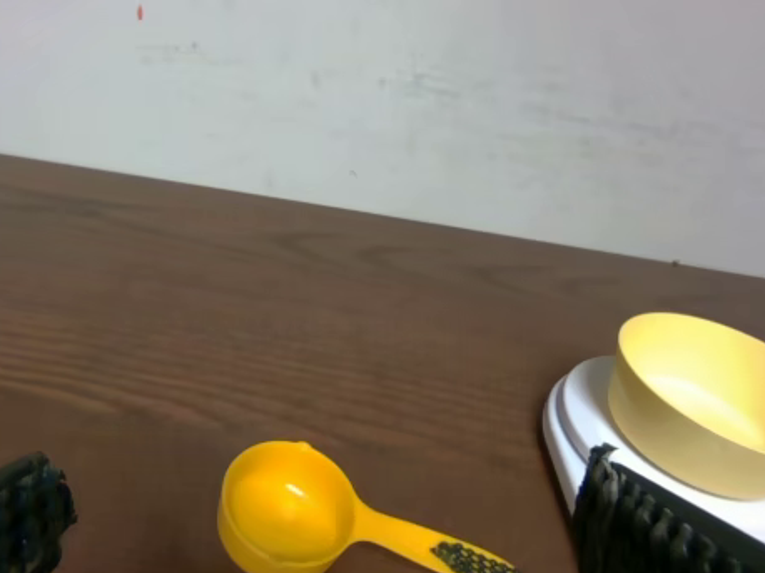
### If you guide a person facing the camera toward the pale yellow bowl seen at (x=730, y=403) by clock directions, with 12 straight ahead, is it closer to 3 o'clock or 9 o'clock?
9 o'clock

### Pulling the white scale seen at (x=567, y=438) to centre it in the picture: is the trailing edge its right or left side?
right

